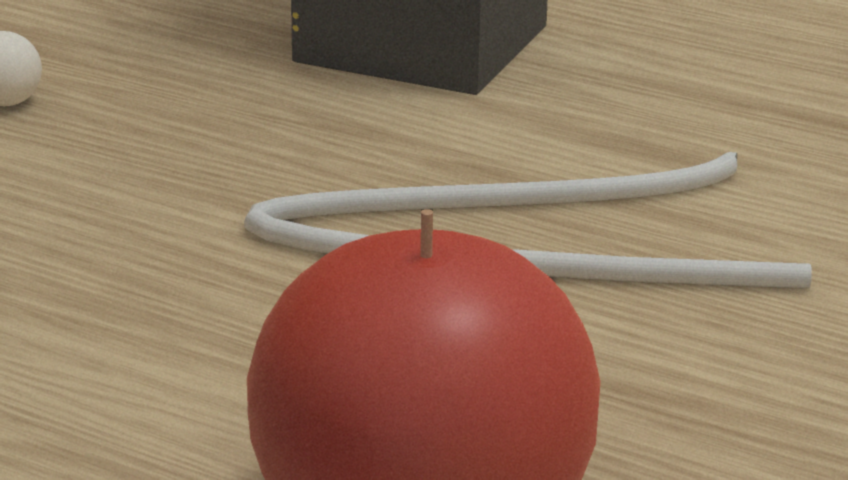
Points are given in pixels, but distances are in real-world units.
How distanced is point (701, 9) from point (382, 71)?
0.462 ft

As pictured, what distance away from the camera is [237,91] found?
0.649m

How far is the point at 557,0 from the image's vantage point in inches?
28.82

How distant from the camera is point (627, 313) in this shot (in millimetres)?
520

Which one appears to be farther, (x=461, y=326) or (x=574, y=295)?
(x=574, y=295)

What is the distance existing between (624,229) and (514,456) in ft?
0.630

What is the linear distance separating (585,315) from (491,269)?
126 mm

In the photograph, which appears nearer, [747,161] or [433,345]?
[433,345]

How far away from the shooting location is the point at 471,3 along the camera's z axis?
63.4 cm

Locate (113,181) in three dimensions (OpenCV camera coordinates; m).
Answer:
(-0.096, -0.018, 0.586)

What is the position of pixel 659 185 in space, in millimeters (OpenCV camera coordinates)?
(72, -17, 580)

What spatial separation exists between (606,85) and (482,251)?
26.7 centimetres

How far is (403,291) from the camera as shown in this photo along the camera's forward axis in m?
0.388

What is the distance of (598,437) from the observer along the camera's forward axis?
0.466 m

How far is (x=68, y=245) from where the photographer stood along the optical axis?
1.801 feet

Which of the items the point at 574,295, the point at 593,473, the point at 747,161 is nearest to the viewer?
the point at 593,473

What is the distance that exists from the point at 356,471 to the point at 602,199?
0.217 meters

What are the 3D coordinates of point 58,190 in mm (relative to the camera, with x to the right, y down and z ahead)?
(-112, -15, 580)

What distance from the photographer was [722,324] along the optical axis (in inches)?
20.29

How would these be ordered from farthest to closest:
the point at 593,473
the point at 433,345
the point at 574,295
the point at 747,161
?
1. the point at 747,161
2. the point at 574,295
3. the point at 593,473
4. the point at 433,345

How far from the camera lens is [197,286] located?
529 mm

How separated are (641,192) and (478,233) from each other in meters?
0.055
